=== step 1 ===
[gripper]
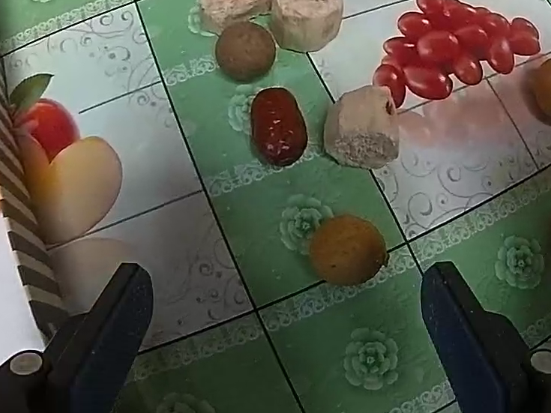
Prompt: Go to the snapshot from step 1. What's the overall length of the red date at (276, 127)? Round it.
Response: 3 cm

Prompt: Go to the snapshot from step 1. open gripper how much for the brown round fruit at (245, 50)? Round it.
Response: 2 cm

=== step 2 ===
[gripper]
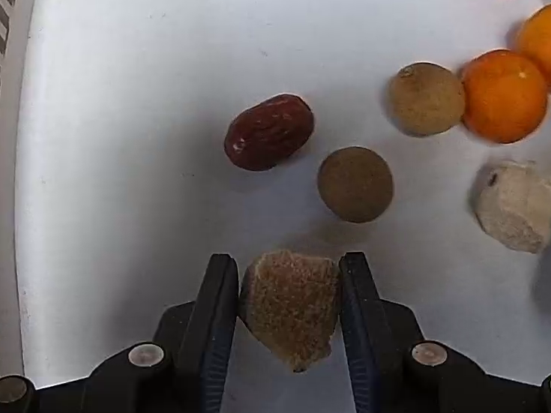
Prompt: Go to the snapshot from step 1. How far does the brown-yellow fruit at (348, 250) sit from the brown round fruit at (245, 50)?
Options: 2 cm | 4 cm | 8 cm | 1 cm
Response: 8 cm

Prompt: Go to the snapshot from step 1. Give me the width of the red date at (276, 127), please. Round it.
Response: 2 cm

